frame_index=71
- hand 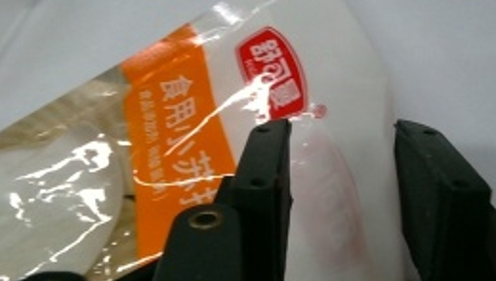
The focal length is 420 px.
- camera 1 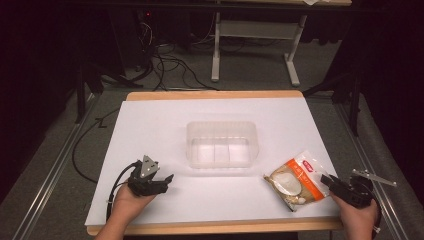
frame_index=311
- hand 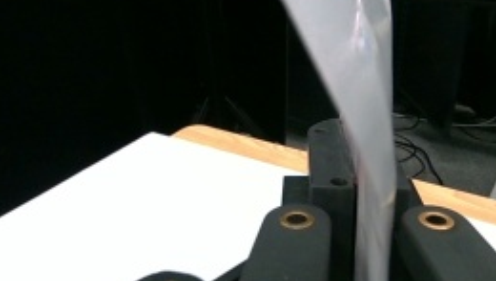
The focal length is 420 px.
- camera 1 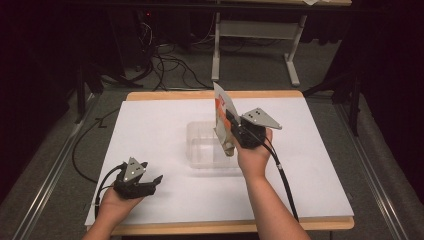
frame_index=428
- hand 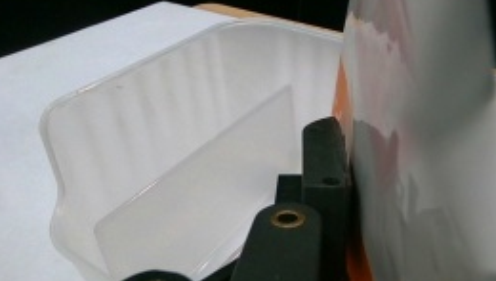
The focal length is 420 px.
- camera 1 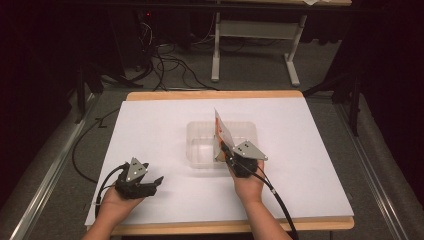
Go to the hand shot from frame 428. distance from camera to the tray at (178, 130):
217 mm.
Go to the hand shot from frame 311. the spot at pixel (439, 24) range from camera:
1499 mm.
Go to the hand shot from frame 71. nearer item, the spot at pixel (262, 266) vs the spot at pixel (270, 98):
The spot at pixel (262, 266).
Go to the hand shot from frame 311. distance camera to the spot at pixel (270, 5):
1368 mm.
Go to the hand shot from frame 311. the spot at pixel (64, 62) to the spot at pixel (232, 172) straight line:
809 mm.
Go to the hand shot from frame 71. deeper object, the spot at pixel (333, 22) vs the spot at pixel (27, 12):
The spot at pixel (27, 12).
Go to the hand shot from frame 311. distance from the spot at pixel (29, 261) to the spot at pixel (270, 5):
1145 mm.
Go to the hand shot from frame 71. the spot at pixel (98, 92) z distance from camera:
192 mm.
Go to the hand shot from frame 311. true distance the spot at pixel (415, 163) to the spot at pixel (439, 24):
552 mm.
